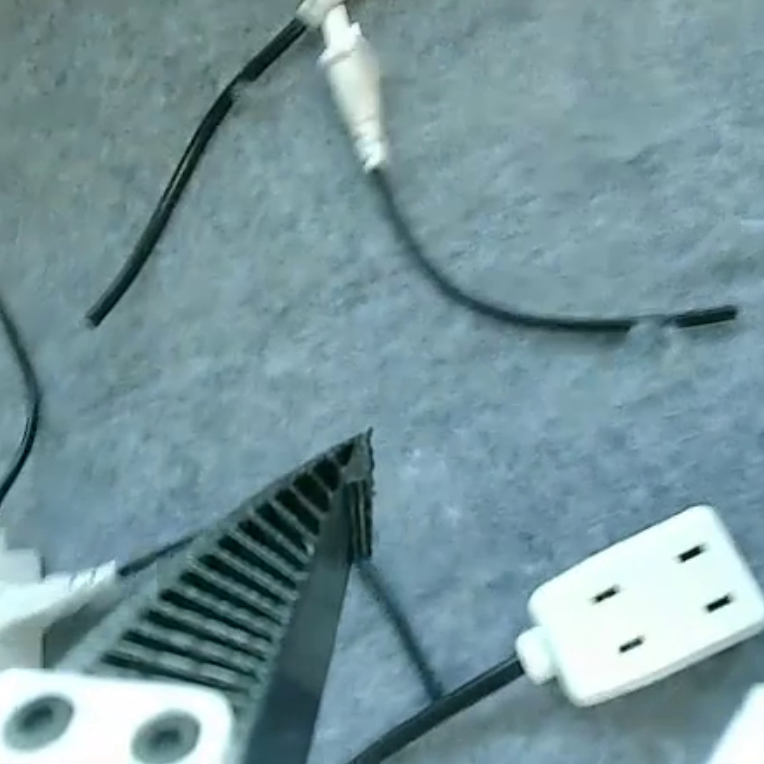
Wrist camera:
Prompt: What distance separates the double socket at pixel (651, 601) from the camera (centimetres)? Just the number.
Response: 18.9

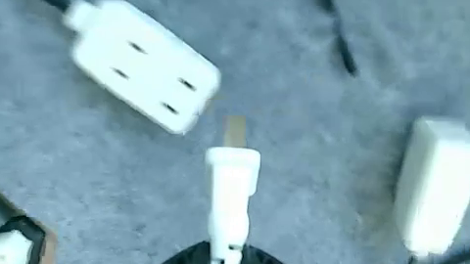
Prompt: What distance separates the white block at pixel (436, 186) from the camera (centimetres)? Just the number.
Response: 17.0

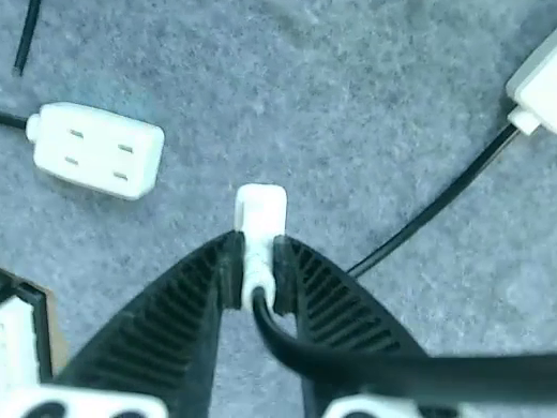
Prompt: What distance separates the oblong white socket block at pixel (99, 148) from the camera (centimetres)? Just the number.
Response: 20.1

